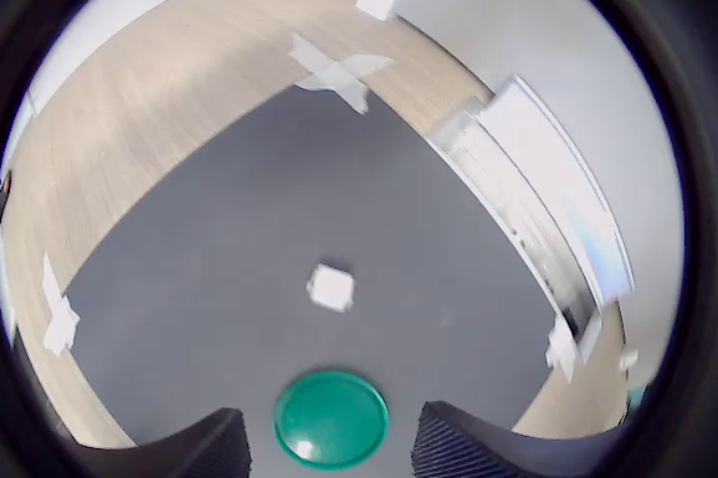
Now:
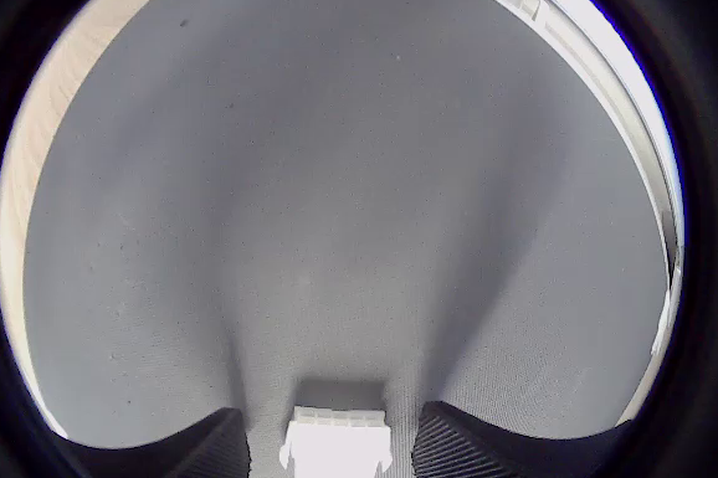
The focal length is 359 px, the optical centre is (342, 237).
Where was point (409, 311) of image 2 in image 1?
[363, 244]
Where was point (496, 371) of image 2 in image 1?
[393, 280]
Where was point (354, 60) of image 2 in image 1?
[362, 166]
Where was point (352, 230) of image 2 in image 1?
[350, 216]
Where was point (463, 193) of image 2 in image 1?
[387, 214]
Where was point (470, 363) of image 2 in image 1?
[382, 271]
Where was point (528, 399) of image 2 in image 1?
[410, 304]
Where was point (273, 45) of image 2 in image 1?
[338, 153]
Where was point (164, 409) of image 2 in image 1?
[257, 266]
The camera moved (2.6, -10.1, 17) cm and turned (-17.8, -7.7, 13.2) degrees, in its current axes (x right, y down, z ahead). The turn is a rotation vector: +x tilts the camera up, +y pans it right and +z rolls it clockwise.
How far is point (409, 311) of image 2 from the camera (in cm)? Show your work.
Same point in image 1: (363, 244)
Lens distortion: small
Corrected for the turn = (363, 244) rotated by (17.8, 7.7, -13.2) degrees = (402, 118)
Shift in y = 118 − 311 = -193 px
Pixels from centre = 118 − 237 = -119 px
Depth = (focal length × move down − pixels from centre × move ahead) ÷ shift = (359 × (-10.1) − (-119) × 17) ÷ (-193) = (-3625.9 − (-2023)) ÷ (-193) = -1602.9 ÷ (-193) = 8.3 cm
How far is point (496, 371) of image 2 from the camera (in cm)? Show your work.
Same point in image 1: (393, 280)
Lens distortion: too large to triangulate
Estimated depth ≈ 8.5 cm
